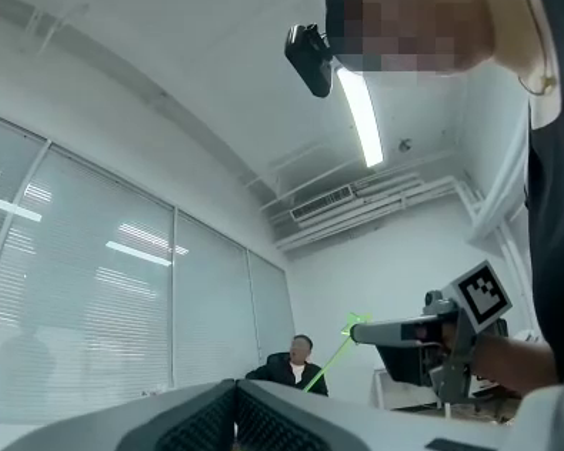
The photo places the point at column 146, row 213 at a depth of 136cm.
The estimated depth of the point at column 311, row 123 from the camera is 244cm.
The 3D distance between the point at column 391, row 308 and the point at column 416, row 157 comes to 204cm.
Measured from the camera, the point at column 416, row 157 is 288cm away.
The point at column 391, row 308 appears at a camera distance of 269cm.
Of the point at column 403, row 406 and the point at column 190, row 264, the one in front from the camera's view is the point at column 190, row 264.
Between the point at column 146, row 213 and the point at column 289, row 318, the distance is 233cm.
In this image, the depth of the point at column 289, row 318 is roughly 285cm.
